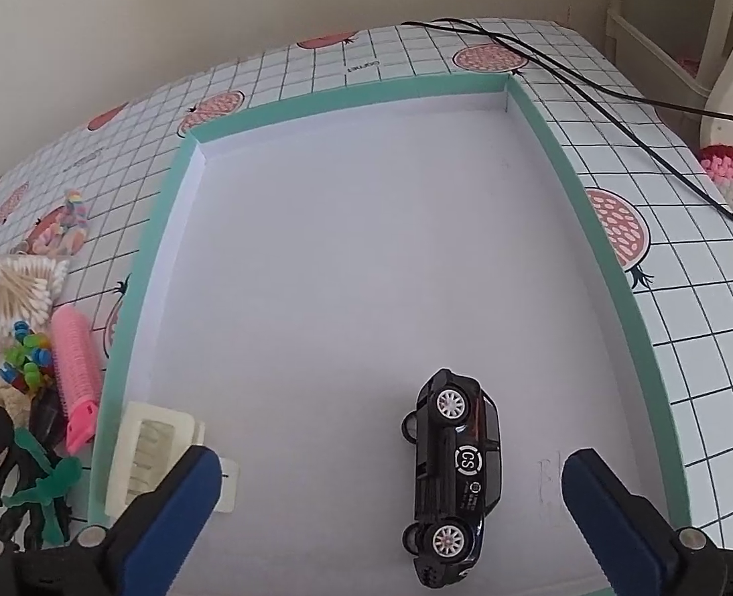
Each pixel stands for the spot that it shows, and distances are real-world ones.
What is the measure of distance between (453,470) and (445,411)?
20 millimetres

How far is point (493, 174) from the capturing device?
227mm

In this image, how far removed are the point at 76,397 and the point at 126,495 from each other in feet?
0.225

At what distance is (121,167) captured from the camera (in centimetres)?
32.8

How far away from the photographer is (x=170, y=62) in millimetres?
441

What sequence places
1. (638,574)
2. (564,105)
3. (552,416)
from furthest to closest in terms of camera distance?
(564,105) > (552,416) > (638,574)

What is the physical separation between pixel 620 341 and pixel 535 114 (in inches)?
5.65

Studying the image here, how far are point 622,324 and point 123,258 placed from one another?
0.982 feet

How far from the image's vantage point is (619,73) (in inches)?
11.38

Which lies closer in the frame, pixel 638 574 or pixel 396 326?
pixel 638 574

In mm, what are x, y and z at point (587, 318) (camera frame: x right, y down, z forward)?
(101, 8, 170)

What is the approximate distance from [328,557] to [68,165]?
1.606 ft

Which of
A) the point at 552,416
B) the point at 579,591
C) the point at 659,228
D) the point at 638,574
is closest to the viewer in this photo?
the point at 638,574

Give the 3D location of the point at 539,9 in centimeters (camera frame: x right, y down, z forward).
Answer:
(21.0, -37.3, 39.6)

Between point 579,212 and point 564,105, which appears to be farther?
point 564,105

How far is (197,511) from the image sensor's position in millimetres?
85

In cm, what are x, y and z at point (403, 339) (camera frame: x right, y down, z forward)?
(1.6, 1.8, 18.1)

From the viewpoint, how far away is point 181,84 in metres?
0.403

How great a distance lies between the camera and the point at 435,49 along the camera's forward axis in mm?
340

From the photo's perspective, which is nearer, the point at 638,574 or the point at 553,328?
the point at 638,574

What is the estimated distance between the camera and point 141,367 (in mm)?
190

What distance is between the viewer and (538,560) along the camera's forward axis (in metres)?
0.122

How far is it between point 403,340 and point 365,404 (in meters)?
0.033
